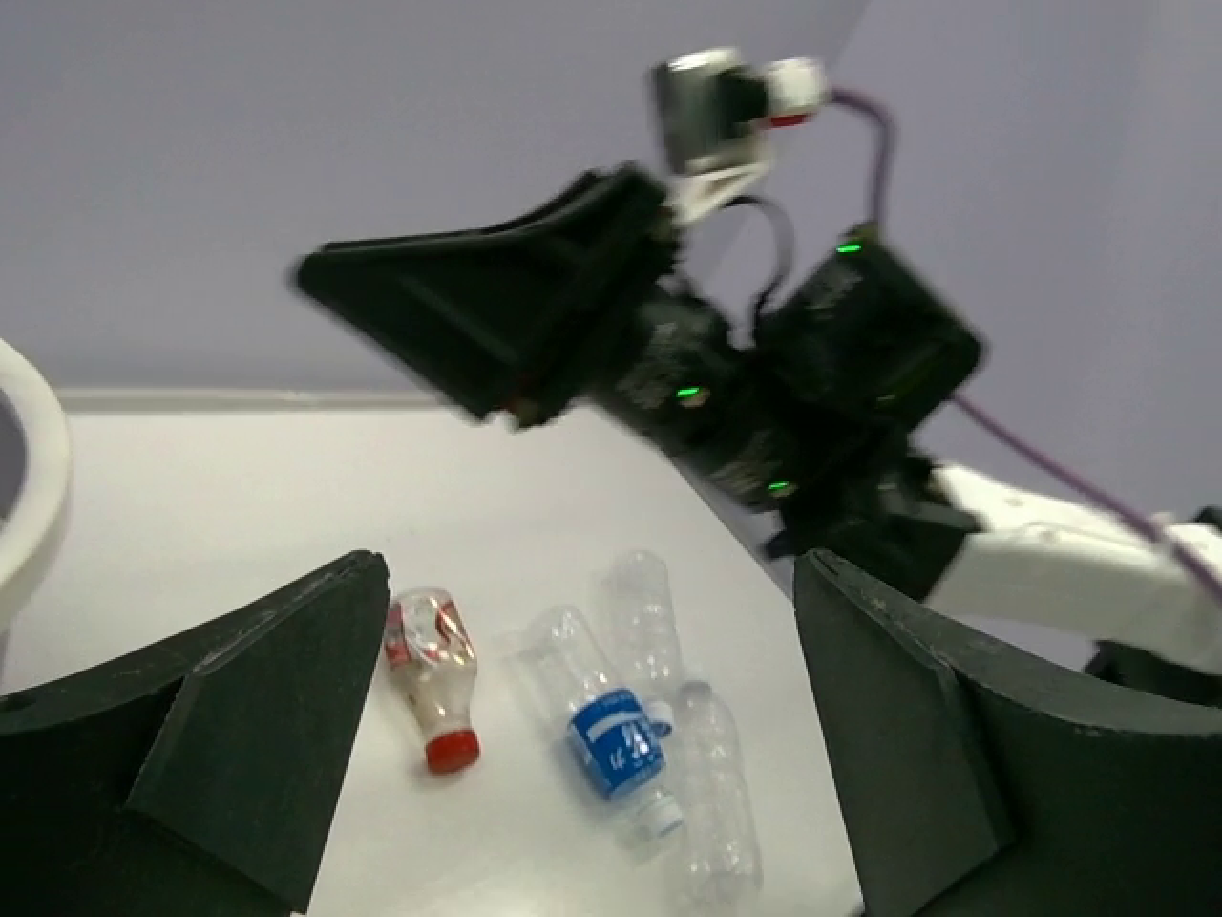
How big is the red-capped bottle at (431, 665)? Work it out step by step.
True size: about 14.9 cm
Opposite edges: (407, 591), (466, 767)
Apparent size = sqrt((466 - 407)^2 + (767 - 591)^2) = 186 px
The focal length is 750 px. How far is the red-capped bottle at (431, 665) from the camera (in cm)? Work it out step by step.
Depth = focal length * true size / apparent size = 750 * 14.9 / 186 = 60.1 cm
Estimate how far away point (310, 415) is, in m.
0.812
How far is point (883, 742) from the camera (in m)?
0.097
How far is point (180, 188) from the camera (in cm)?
64.1
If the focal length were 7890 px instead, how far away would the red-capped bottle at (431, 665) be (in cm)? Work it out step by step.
Depth = focal length * true size / apparent size = 7890 * 14.9 / 186 = 632.0 cm
